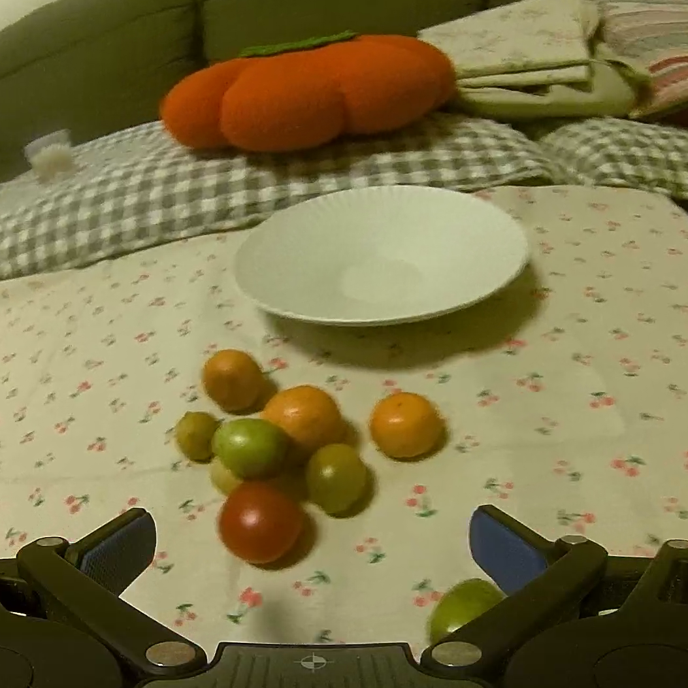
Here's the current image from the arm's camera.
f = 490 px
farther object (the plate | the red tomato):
the plate
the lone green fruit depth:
16.0 cm
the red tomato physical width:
3.8 cm
